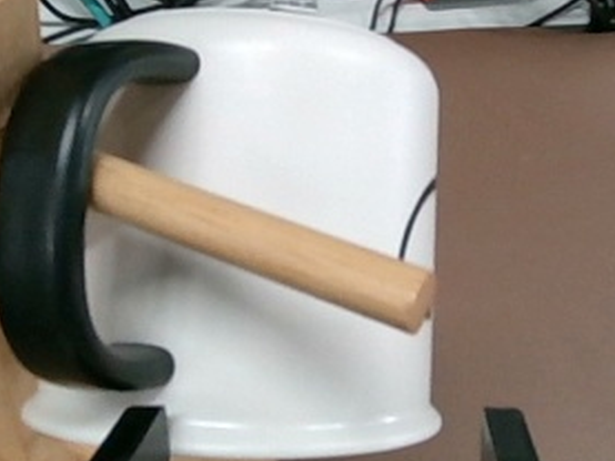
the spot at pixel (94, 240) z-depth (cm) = 17
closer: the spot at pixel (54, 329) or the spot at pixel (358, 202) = spot at pixel (54, 329)
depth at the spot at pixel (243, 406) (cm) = 17
